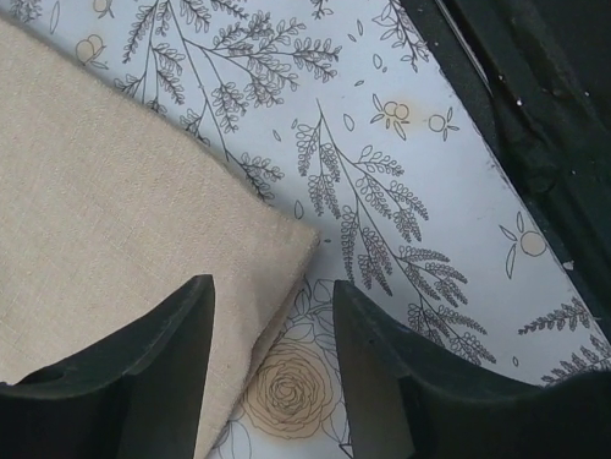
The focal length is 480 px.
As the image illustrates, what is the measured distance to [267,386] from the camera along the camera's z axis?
185 millimetres

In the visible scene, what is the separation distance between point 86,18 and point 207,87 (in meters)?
0.064

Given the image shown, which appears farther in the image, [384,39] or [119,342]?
[384,39]

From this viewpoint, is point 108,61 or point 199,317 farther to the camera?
point 108,61

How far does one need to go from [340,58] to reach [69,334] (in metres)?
0.160

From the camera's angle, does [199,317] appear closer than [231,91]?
Yes

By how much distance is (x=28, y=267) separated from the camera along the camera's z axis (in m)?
0.204

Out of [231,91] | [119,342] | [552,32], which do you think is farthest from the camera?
[231,91]

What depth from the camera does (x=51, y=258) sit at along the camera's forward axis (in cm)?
20.2

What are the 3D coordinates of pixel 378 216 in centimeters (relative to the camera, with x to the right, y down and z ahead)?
(2.6, -0.5, 17.5)

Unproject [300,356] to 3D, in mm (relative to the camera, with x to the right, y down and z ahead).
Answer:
(-2, 48, 182)

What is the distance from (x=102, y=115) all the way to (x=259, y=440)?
145 millimetres

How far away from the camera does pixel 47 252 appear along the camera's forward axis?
20.2 cm

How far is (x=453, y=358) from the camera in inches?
3.45

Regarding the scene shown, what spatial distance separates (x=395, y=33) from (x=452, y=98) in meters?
0.031

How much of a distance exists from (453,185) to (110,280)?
14.1 centimetres

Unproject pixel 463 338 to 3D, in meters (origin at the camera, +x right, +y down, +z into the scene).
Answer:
(0.055, 0.038, 0.170)

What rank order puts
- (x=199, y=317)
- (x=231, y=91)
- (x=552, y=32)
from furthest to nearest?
(x=231, y=91) > (x=552, y=32) > (x=199, y=317)

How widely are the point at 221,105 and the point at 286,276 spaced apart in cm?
7.1

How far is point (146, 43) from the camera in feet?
0.626

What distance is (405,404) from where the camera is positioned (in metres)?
0.070

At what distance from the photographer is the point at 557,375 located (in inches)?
6.47

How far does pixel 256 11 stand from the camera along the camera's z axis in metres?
0.181
